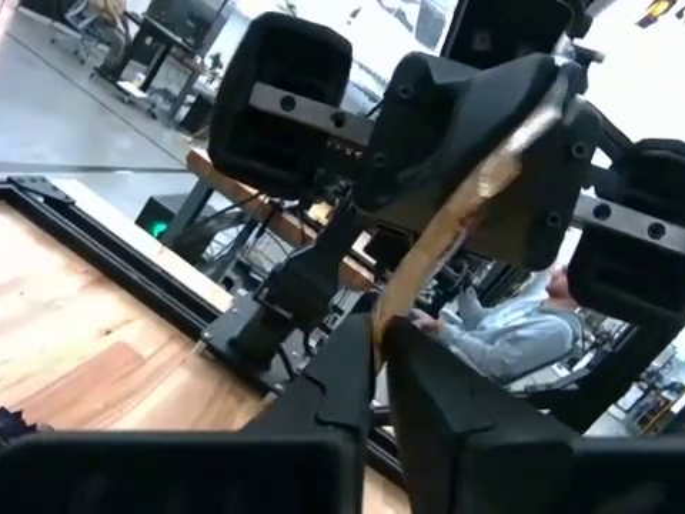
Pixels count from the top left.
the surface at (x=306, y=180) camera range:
0.185 m
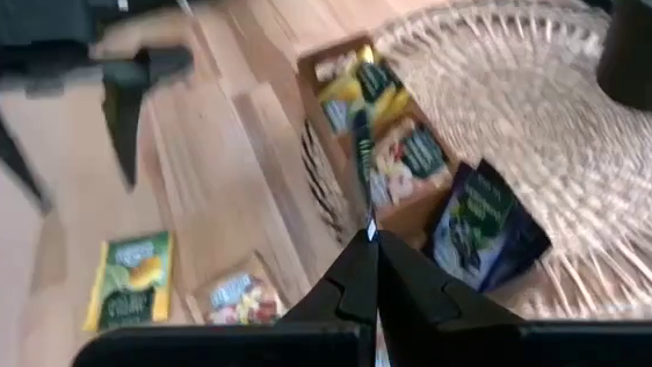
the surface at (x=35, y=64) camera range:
0.234 m
